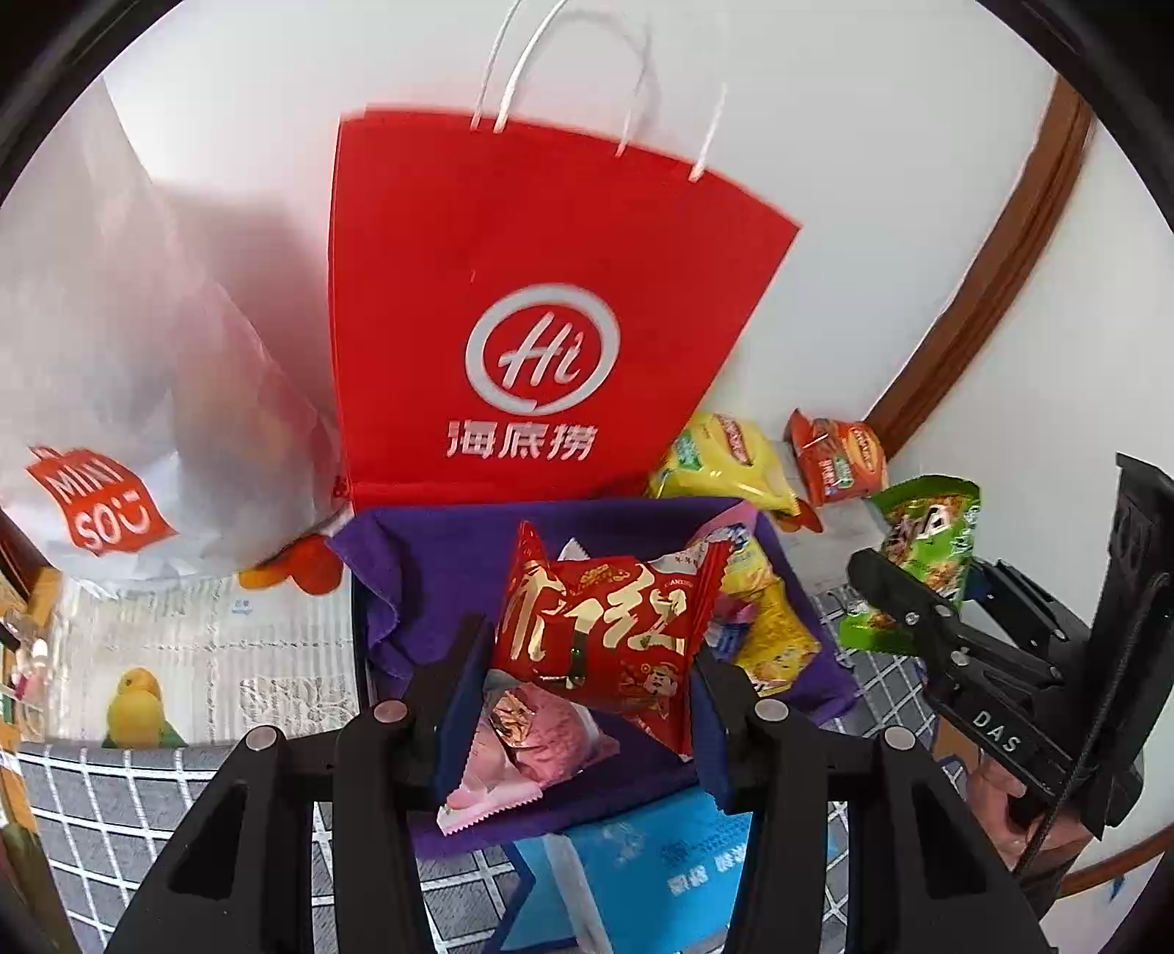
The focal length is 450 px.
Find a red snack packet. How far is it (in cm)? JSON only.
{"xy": [609, 634], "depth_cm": 9.8}
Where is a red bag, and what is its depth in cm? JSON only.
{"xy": [540, 299], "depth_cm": 20.5}
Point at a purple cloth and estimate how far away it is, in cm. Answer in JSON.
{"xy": [430, 564], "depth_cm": 29.8}
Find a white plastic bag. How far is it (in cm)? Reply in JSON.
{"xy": [197, 435], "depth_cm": 15.6}
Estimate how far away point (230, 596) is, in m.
0.24
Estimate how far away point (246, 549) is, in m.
0.23
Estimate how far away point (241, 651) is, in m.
0.22
